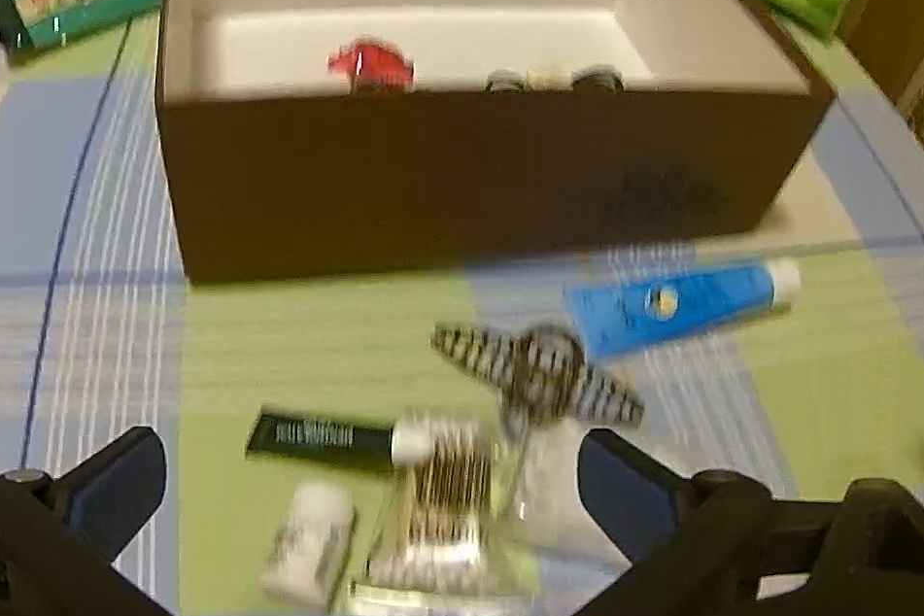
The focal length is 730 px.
<question>If I crop a thin strip at a time from the left side, which of the blue tube located at [678, 298] or the black tube located at [327, 434] stays in the picture longer?</question>
<answer>The blue tube.</answer>
<question>Would the striped hair clip have to shift left in the image to move horizontally toward the small white bottle located at [310, 542]?</question>
<answer>Yes.</answer>
<question>To widen the gap between the striped hair clip and the black tube located at [327, 434] by moving only the black tube located at [327, 434], should it be shoved left or right in the image?</question>
<answer>Left.</answer>
<question>In photo terms, if a rope tied to the blue tube located at [678, 298] is pulled leftwards, does the blue tube located at [678, 298] move away from the centre or toward the centre?</question>
<answer>Toward the centre.</answer>
<question>Rotating the picture 90 degrees counterclockwise, which would sit farther left, the blue tube located at [678, 298] or the black tube located at [327, 434]?</question>
<answer>The blue tube.</answer>
